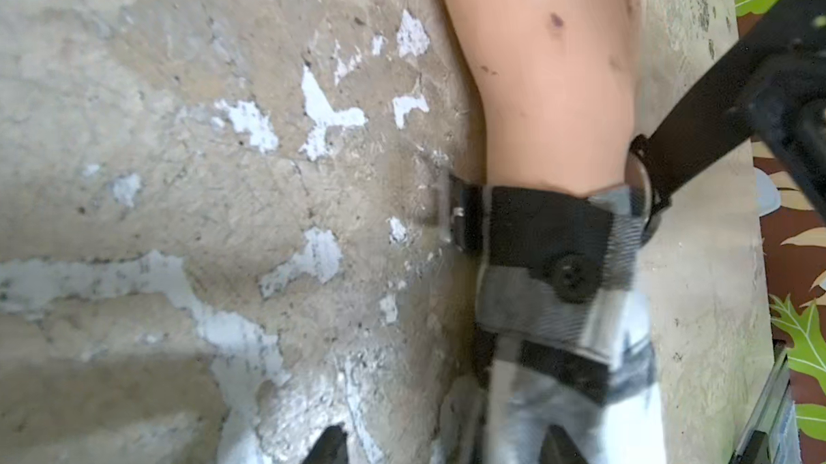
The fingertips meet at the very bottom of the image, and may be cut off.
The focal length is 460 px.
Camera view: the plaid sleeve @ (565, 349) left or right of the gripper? Right.
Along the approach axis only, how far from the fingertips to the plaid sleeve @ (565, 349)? Roughly 3.8 centimetres.
